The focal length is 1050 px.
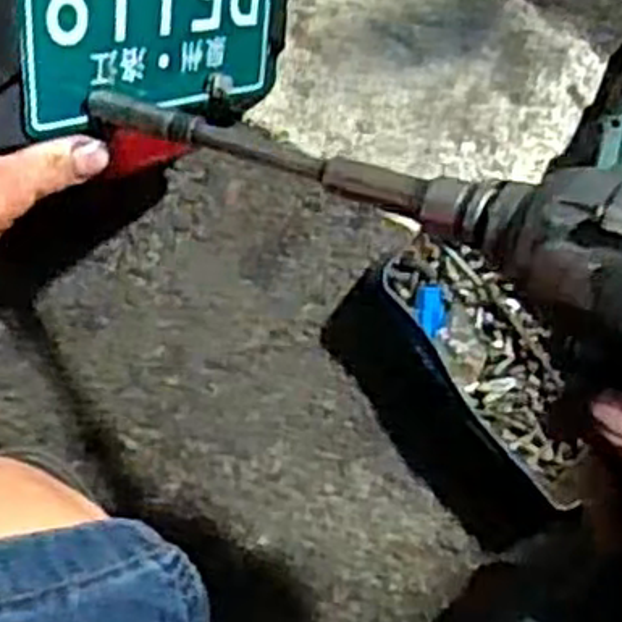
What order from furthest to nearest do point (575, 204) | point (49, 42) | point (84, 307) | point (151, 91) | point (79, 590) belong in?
point (84, 307), point (151, 91), point (49, 42), point (575, 204), point (79, 590)

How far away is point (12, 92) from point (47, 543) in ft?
0.88

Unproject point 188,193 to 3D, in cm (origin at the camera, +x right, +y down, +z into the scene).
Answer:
(-7.0, -6.7, 59.2)

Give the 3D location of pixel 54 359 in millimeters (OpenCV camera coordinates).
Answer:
(-143, 27, 588)

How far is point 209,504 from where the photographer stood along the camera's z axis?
2.004ft

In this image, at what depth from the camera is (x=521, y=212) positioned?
1.172 ft

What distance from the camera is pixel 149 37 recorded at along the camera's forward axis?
0.49 metres

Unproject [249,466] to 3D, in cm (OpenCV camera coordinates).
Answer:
(-3.5, 8.9, 61.1)

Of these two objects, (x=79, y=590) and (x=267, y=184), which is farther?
(x=267, y=184)

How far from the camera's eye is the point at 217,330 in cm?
60.1

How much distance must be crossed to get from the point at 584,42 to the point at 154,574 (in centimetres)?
46.4

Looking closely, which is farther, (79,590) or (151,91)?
(151,91)

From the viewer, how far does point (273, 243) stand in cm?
60.1

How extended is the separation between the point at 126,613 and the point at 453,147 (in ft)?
1.36

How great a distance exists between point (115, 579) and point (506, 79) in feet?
1.45

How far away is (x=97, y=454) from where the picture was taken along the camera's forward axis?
596 millimetres

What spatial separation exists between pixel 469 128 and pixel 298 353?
0.17 metres

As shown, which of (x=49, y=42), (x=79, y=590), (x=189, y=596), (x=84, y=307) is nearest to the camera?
(x=79, y=590)

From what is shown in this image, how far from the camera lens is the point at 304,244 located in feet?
1.98

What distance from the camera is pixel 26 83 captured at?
0.45 meters

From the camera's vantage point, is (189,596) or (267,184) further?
(267,184)

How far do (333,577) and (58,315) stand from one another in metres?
0.22

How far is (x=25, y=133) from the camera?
457mm
